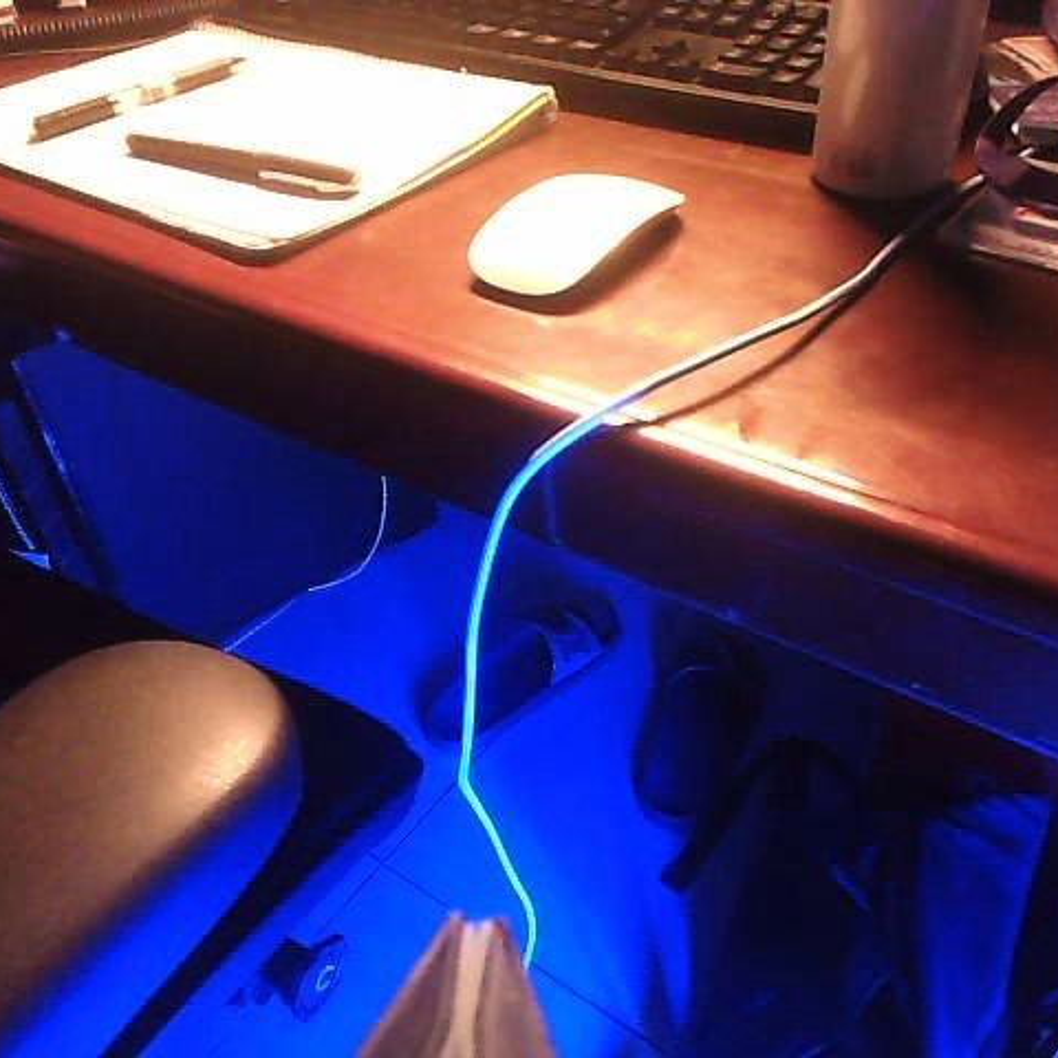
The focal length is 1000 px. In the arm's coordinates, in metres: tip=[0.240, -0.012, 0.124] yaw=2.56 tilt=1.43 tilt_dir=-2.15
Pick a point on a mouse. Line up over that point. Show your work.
Mouse: at (574, 232)
Where the gripper would land: below the image
Error right in the image ≈ 0.003 m
Error up in the image ≈ 0.354 m
Image right, in the arm's axes = (cos(yaw), sin(yaw)) = (cos(2.56), sin(2.56)) = (-0.836, 0.549)
Image up, in the arm's axes = (-sin(yaw), cos(yaw)) = (-0.549, -0.836)
Move = error right · image right + error up · image up = 0.003 · (-0.836, 0.549) + 0.354 · (-0.549, -0.836) = (-0.197, -0.294) m
Goal = tip + move = (0.240, -0.012) + (-0.197, -0.294) = (0.043, -0.306) m
Distance to move = √((-0.197)² + (-0.294)²) = 0.354 m
Already lined up (within 0.02 m)? 0.354 ≥ 0.02, so no
